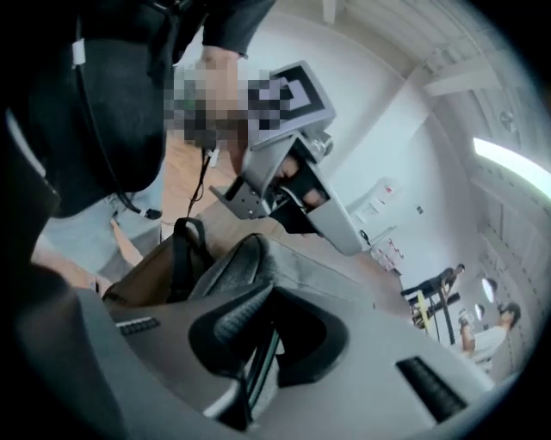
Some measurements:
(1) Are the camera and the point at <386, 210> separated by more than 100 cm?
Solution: Yes
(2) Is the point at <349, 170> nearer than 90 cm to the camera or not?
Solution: No
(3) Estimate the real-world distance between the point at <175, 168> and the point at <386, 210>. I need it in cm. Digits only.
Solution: 342.1
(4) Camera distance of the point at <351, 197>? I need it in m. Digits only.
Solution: 2.073
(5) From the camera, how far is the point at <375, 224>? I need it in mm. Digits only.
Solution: 2224
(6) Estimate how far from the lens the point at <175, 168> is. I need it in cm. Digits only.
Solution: 126.0
